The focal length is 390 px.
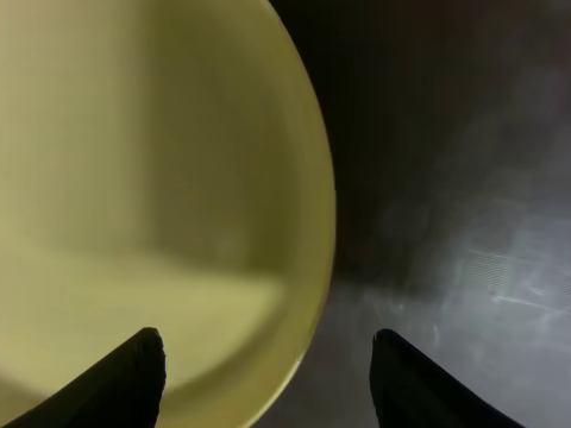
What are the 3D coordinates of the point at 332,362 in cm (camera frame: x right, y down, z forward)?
(1.6, 5.2, 13.7)

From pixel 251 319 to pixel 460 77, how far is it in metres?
0.093

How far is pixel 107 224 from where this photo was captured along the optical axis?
0.130 meters

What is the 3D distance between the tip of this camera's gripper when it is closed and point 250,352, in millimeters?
32

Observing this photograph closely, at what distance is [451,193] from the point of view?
11.3 cm

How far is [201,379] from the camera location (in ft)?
0.427

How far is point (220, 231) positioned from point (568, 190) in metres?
0.098

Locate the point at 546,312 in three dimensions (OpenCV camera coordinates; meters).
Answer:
(0.076, 0.029, 0.116)

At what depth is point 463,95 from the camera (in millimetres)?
106

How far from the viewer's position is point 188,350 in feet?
0.426

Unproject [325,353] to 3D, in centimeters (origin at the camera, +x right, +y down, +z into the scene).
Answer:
(1.4, 4.9, 13.7)

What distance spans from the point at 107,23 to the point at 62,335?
11.0 centimetres

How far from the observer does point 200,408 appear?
129 millimetres

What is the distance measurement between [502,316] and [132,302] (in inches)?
4.70

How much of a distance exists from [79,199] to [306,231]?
0.261 feet

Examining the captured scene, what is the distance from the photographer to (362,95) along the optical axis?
0.368 feet

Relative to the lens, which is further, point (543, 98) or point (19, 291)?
point (19, 291)

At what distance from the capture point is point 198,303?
0.420ft

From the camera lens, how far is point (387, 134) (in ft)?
0.372

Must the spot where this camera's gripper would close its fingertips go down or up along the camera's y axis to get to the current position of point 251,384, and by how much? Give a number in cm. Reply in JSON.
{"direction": "down", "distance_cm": 2.1}

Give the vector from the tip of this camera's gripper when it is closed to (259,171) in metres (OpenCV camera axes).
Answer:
(-0.001, -0.046, 0.021)

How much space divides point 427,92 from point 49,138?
12.1 centimetres

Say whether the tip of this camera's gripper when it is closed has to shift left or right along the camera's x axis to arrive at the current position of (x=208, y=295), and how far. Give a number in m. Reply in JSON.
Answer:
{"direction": "left", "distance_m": 0.019}

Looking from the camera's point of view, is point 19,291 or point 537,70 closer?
point 537,70

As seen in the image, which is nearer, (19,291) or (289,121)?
(289,121)
